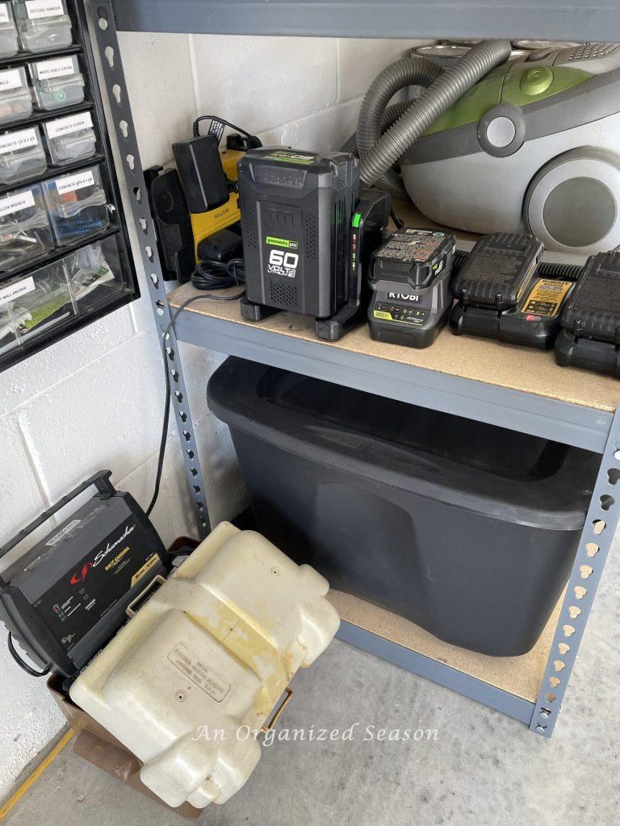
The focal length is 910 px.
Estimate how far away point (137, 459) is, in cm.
159.4
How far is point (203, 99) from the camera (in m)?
1.51
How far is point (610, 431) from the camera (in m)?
1.16
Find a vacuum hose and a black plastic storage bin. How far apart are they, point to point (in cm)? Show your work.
Vacuum hose: at (416, 113), depth: about 157.7 cm
Black plastic storage bin: at (409, 503), depth: about 139.1 cm
Gap in the image plane: about 66.2 cm
Depth gap = 157.7 - 139.1 = 18.6 cm
Distance = sqrt(gap in the image plane^2 + depth gap^2) = sqrt(66.2^2 + 18.6^2) = 68.8 cm
